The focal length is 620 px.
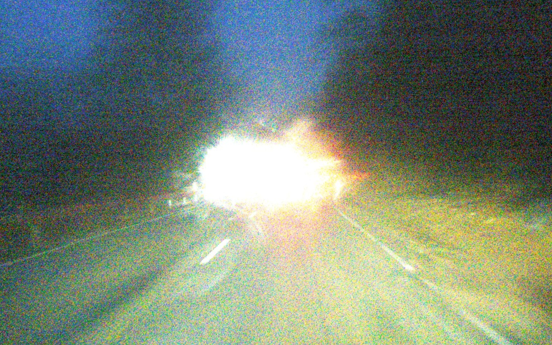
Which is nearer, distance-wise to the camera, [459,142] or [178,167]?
[459,142]

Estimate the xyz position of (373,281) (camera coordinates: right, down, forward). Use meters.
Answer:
(1.43, 1.52, 9.04)

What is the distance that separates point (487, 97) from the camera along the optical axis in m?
23.2

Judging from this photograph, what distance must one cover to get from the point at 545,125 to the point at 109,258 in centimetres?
1140

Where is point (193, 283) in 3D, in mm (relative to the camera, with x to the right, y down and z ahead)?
(-1176, 1525, 8961)

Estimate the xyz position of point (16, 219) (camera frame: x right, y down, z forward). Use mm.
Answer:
(-5612, 967, 13765)

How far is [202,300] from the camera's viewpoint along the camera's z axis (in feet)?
26.3

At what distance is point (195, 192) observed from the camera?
1537 inches

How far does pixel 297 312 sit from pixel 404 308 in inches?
51.1

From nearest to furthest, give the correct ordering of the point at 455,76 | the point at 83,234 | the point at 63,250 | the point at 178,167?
the point at 63,250
the point at 83,234
the point at 455,76
the point at 178,167

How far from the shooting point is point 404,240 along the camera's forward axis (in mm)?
13564

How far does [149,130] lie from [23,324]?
39.4 m

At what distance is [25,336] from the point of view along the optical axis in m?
6.50

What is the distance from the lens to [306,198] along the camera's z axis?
3462cm

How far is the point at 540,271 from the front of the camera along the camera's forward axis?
8.60 m

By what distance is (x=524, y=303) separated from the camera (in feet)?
21.4

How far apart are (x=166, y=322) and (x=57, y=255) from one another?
6.94m

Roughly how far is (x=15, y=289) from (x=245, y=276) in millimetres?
3234

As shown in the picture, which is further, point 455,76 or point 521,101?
point 455,76

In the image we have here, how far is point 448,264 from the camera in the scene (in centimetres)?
956

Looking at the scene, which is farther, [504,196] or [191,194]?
[191,194]

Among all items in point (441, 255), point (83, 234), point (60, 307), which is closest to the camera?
point (60, 307)

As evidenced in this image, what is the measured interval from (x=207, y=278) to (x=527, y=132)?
1228 cm
